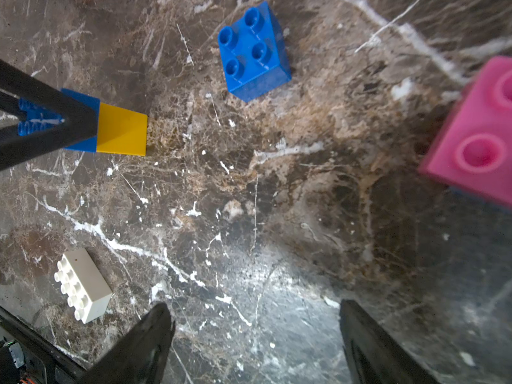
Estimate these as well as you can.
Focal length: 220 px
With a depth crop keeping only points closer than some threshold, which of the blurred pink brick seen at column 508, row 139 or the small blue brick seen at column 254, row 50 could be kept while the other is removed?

The blurred pink brick

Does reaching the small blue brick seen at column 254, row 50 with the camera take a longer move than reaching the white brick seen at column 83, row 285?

No

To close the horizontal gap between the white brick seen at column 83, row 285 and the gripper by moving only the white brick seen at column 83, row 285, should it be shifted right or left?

Right

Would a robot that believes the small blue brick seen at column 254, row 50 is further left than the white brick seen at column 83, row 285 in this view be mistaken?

Yes

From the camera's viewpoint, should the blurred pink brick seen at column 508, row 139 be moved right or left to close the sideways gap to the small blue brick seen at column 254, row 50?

Left

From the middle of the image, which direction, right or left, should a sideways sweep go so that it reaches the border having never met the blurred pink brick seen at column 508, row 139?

Left

